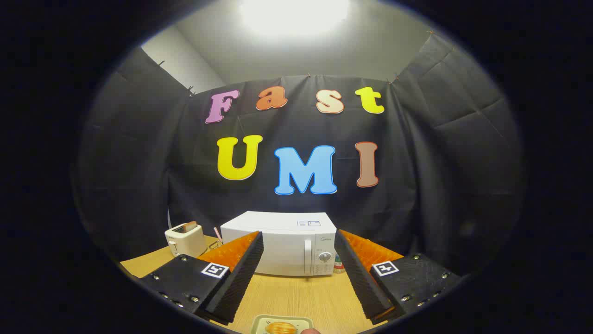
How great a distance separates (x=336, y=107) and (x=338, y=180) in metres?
0.525

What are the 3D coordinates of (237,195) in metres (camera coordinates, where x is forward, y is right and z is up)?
(0.818, -0.367, -0.146)

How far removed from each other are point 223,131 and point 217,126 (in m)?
0.083

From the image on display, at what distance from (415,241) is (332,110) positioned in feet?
3.430

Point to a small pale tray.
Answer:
[263,321]

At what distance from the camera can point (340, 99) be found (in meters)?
0.865

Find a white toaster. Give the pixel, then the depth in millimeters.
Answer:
[184, 239], 410 millimeters

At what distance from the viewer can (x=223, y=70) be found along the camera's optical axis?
1.607m

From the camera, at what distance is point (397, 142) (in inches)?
30.22

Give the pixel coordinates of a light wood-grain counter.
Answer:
[296,297]

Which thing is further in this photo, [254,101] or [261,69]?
[261,69]

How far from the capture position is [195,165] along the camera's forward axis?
32.82 inches

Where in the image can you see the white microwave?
(282,243)

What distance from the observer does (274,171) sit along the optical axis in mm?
830

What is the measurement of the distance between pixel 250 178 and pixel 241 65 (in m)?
2.183

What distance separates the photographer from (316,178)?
2.636 feet

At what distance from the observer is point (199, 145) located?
33.90 inches

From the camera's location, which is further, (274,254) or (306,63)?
(306,63)

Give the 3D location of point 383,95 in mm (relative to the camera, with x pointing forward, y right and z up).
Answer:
(834, 592, 634)

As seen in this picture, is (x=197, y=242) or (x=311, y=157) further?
(x=311, y=157)

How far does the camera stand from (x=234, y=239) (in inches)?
16.46
